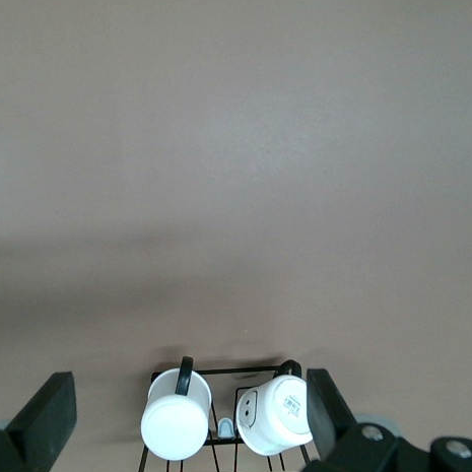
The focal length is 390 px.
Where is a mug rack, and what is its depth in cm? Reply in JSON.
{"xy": [209, 374], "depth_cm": 64.8}
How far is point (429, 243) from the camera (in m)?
0.627
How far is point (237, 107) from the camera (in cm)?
58.8
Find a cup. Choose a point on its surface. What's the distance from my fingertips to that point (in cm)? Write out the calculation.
Where the fingertips would meet: at (191, 377), depth ~ 16.4 cm
Cup: at (176, 415), depth ~ 49.4 cm
Ahead = object depth - fingertip depth = 49.4 - 16.4 = 33.0 cm
Right of the fingertips ~ -4.2 cm
Down from the fingertips ~ 17.0 cm
Distance = sqrt(ahead**2 + right**2 + down**2) = sqrt(33.0**2 + (-4.2)**2 + 17.0**2) = 37.4 cm
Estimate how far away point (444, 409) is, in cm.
67.2
